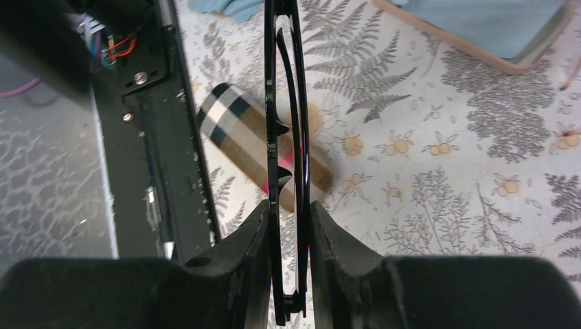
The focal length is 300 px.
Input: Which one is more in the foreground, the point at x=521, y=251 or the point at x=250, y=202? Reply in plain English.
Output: The point at x=521, y=251.
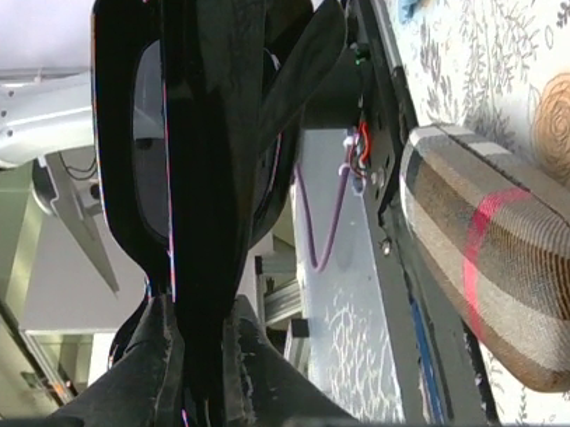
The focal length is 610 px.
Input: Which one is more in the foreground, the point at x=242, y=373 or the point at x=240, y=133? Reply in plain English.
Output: The point at x=242, y=373.
